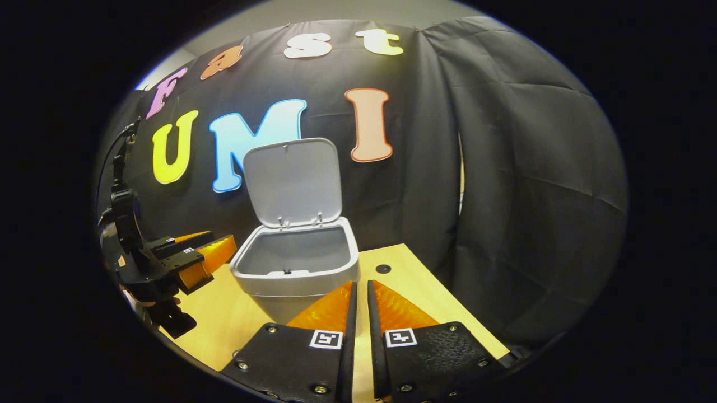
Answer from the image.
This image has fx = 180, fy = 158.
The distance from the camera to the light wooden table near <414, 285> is 47.4 cm.
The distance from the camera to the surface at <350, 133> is 54.9 cm.
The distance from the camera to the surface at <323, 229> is 39.0 cm.
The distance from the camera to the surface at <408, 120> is 58.9 cm.
